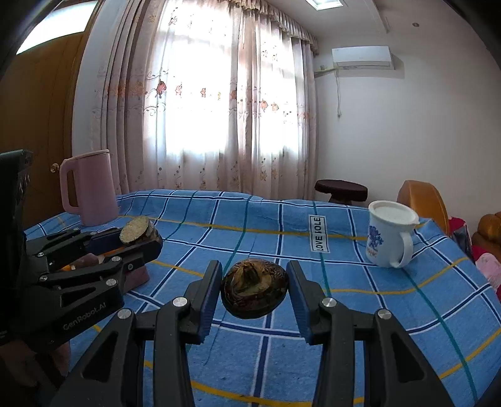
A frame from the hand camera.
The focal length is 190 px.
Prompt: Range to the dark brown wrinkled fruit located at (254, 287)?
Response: Roughly 10.0 centimeters.

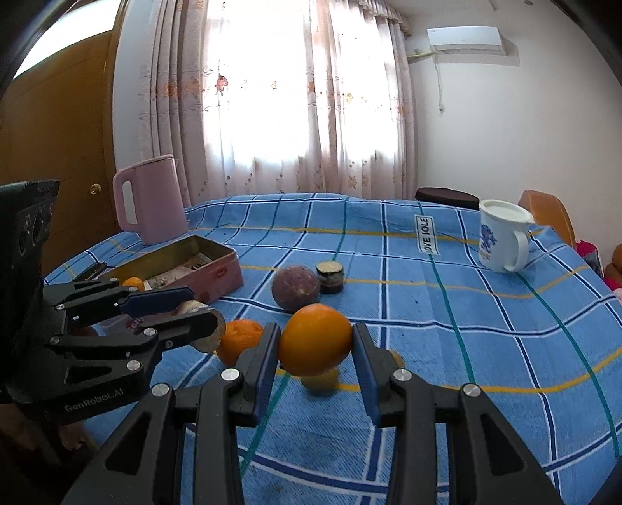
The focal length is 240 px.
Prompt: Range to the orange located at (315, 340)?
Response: Roughly 10.5 centimeters.

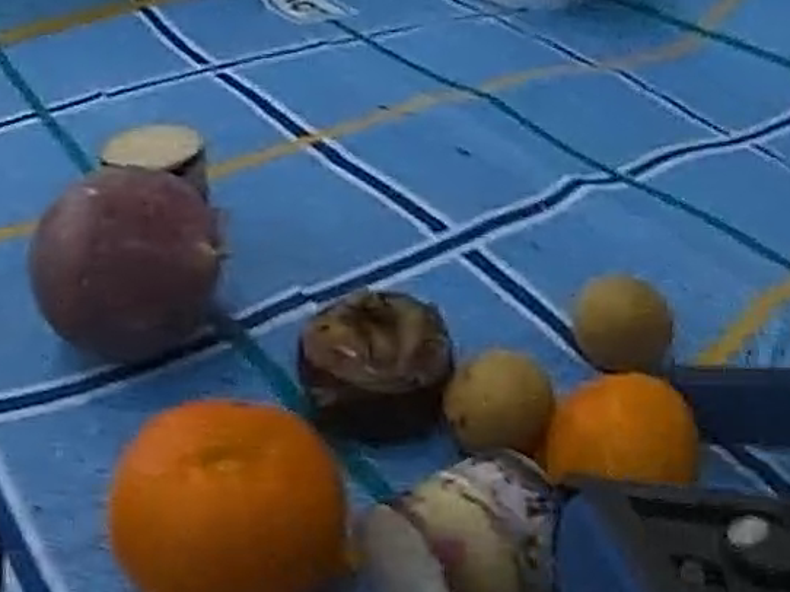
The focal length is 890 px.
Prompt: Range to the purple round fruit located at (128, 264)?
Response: Roughly 20.9 centimeters.

